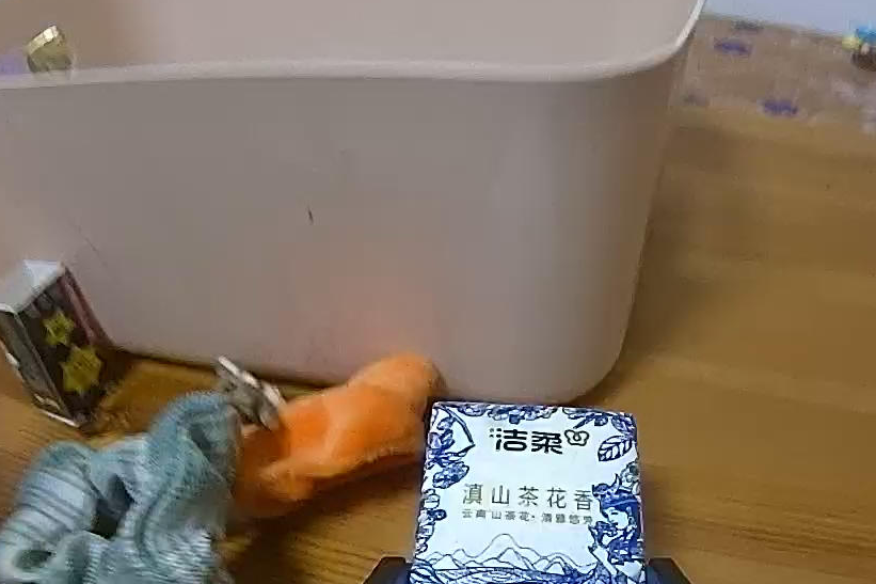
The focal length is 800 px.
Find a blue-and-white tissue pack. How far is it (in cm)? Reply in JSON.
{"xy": [525, 567], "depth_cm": 13.3}
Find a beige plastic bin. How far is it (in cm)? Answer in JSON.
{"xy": [323, 143], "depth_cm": 17.4}
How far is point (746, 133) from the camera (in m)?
0.402
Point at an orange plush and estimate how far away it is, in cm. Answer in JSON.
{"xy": [360, 427], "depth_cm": 20.4}
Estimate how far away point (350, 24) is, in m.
0.341
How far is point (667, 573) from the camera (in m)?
0.129
